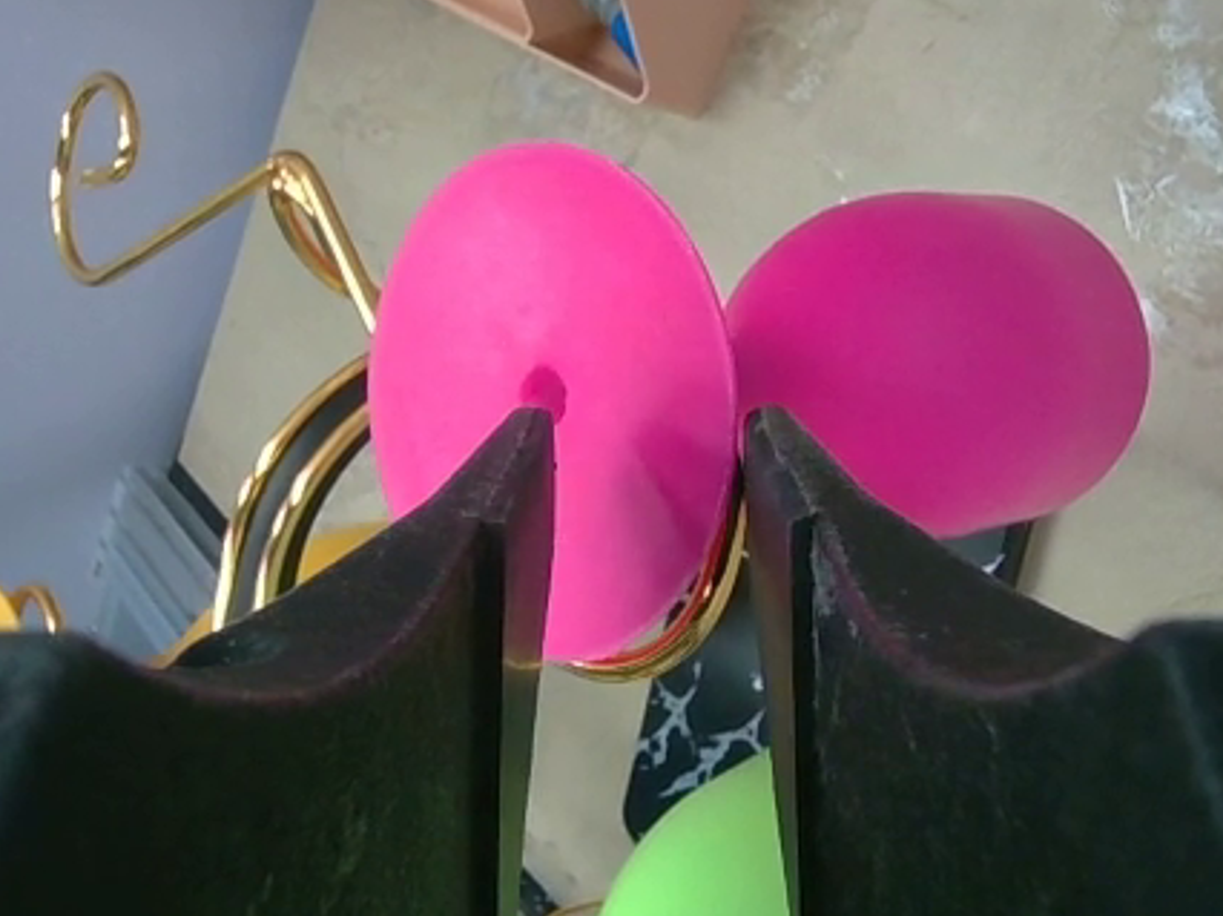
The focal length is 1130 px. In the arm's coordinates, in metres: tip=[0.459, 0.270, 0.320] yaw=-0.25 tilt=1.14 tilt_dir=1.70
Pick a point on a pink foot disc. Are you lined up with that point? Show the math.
Pink foot disc: pixel (549, 331)
Spot straight below the gripper: (675, 422)
Gap right in the image ≈ -0.021 m
Gap up in the image ≈ 0.014 m
Image right, in the arm's axes = (cos(yaw), sin(yaw)) = (cos(-0.25), sin(-0.25)) = (0.969, -0.247)
Image up, in the arm's axes = (-sin(yaw), cos(yaw)) = (0.247, 0.969)
Move = gap right × image right + gap up × image up = -0.021 × (0.969, -0.247) + 0.014 × (0.247, 0.969) = (-0.017, 0.019) m
Goal = tip + move = (0.459, 0.270) + (-0.017, 0.019) = (0.442, 0.289) m
Length of the move = √((-0.017)² + 0.019²) = 0.025 m
Lined up (within 0.02 m)? 0.025 ≥ 0.02, so no
